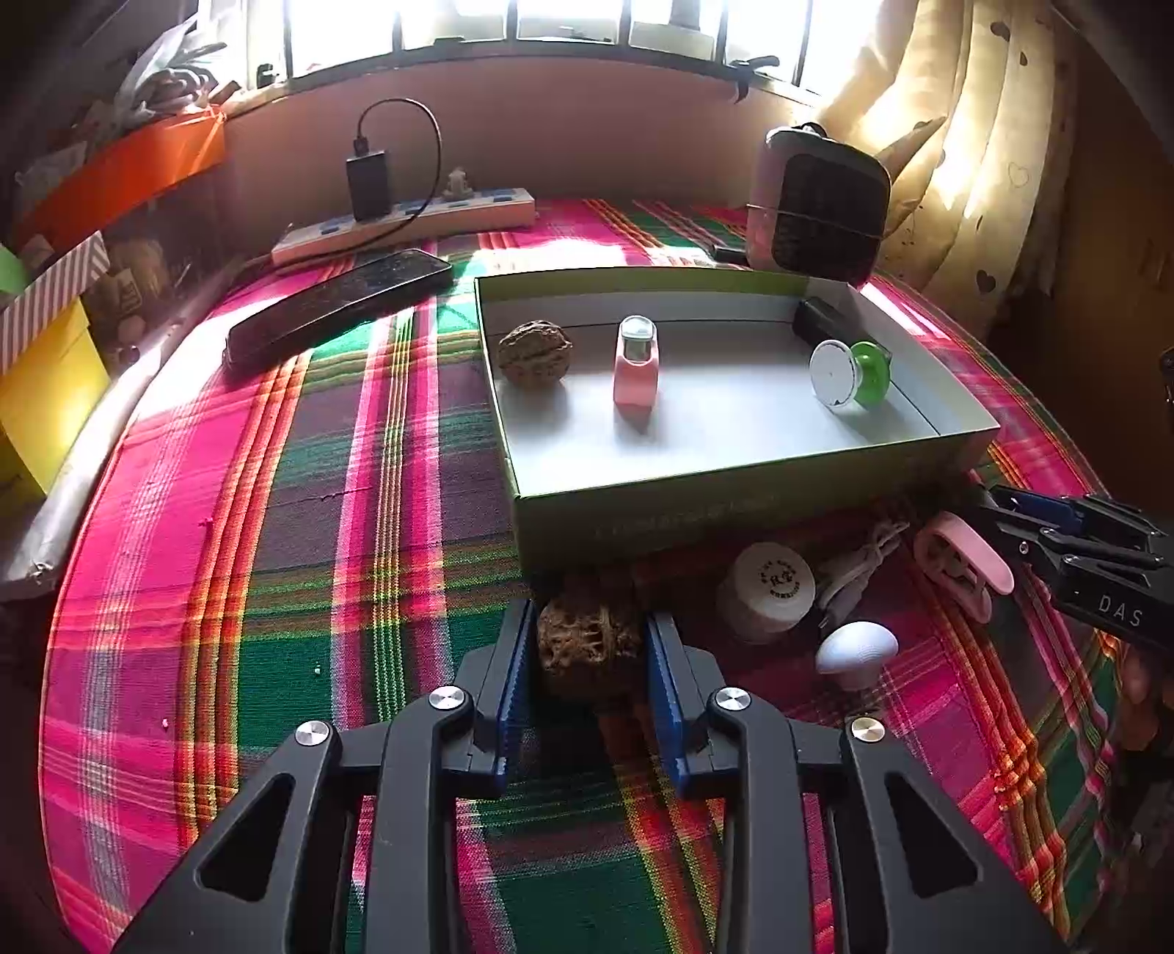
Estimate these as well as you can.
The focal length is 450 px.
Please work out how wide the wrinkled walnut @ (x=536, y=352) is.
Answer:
Approx. 3.1 cm.
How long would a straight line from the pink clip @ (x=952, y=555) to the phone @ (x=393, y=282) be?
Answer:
Approx. 33.5 cm.
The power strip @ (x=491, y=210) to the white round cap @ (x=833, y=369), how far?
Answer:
Approx. 32.6 cm.
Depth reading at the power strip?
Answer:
Approx. 34.5 cm.
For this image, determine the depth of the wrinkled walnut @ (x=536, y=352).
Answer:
Approx. 17.7 cm.
